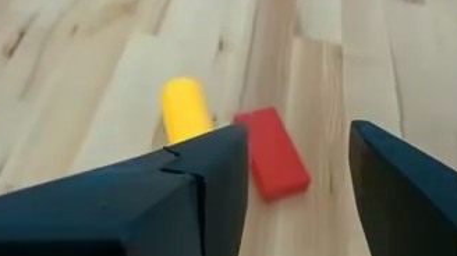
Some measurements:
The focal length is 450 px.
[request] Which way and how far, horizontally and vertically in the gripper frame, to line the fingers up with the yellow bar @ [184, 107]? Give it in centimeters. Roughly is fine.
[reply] Move 6cm to the left and 7cm down.
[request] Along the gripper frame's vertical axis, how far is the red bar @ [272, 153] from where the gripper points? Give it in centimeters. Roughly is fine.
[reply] You'd move 10cm down.
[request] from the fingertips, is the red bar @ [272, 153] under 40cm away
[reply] Yes
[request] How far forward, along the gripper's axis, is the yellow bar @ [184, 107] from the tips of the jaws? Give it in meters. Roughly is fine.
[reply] Looks like 0.17m.
